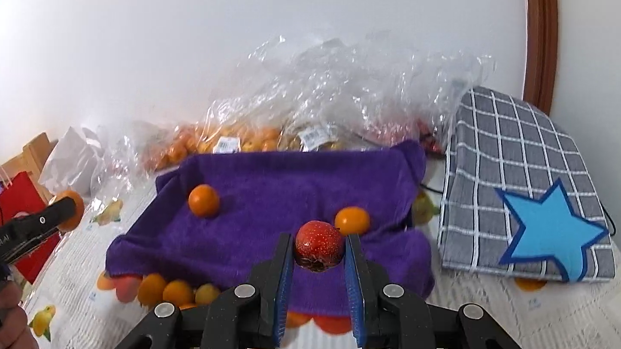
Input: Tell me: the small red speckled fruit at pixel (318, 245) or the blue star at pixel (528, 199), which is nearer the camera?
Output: The small red speckled fruit.
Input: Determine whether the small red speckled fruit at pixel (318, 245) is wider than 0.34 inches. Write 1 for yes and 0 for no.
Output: 1
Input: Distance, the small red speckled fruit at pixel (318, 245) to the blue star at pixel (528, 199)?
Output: 28.7 centimetres.
